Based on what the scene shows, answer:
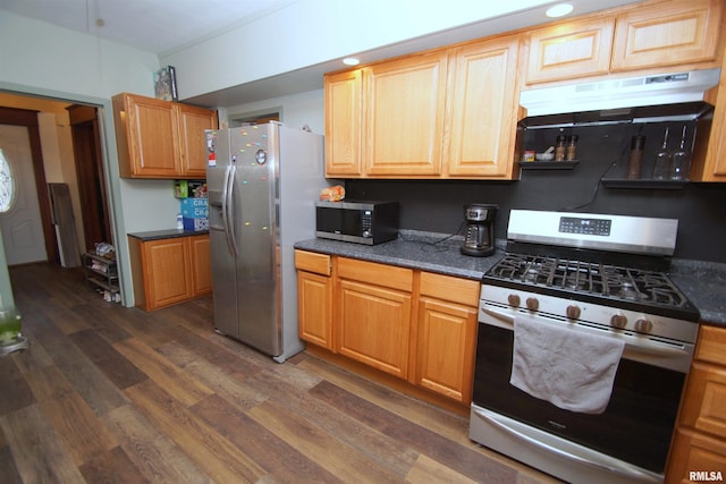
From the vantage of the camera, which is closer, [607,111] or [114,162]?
[607,111]

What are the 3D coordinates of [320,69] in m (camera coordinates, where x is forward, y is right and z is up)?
(2.38, -0.32, 1.31)

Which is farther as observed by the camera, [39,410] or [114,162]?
[114,162]

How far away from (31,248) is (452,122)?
6561mm

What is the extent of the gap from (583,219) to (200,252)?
365cm

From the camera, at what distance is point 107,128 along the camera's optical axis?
125 inches

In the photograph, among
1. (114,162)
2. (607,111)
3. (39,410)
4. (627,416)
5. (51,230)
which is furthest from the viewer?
(51,230)

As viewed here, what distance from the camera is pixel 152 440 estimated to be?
1.68 m

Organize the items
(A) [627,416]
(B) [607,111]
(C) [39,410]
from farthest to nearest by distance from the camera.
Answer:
1. (C) [39,410]
2. (B) [607,111]
3. (A) [627,416]

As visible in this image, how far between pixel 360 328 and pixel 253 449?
0.91 meters

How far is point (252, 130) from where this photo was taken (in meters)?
2.26

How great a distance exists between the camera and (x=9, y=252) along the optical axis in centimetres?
474

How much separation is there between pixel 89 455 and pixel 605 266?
9.49ft

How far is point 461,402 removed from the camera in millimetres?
1875

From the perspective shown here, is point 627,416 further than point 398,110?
No

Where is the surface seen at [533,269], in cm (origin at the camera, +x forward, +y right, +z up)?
(168, 92, -15)

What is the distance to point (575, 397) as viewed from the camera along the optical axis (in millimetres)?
1381

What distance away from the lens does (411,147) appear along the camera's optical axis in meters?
2.15

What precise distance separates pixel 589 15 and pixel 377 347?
7.18 feet

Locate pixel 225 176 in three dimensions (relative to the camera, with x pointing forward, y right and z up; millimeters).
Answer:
(2457, -1084, 518)

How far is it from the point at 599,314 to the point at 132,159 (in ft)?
12.7

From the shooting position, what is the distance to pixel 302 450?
165cm

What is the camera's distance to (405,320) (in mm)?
1966
